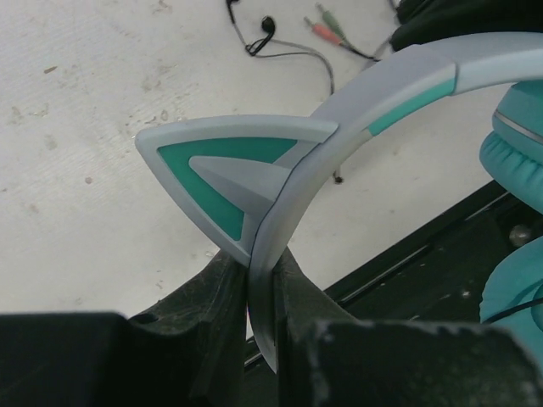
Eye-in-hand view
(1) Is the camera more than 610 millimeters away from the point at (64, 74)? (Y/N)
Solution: N
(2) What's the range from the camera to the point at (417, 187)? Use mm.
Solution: ~444 millimeters
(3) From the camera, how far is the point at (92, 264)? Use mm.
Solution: ~377 millimeters
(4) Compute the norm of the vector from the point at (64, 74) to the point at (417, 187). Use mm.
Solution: ~403 millimeters
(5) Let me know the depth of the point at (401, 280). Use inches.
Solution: ~17.8 inches
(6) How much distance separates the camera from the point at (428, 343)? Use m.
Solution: ~0.032 meters
